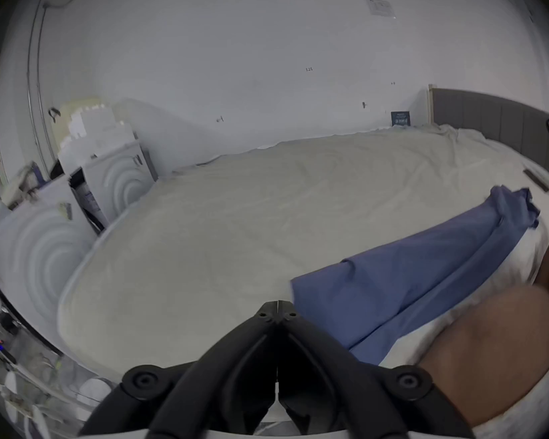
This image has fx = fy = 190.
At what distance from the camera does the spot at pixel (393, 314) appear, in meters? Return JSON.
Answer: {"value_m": 0.181}
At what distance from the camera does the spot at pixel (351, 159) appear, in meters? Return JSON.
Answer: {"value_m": 0.623}
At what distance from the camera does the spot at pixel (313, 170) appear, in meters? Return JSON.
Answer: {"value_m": 0.604}
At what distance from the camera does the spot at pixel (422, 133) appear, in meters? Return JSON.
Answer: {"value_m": 0.761}
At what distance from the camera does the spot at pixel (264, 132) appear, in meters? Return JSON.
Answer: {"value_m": 1.161}
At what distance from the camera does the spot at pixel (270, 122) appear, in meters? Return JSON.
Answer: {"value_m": 1.127}
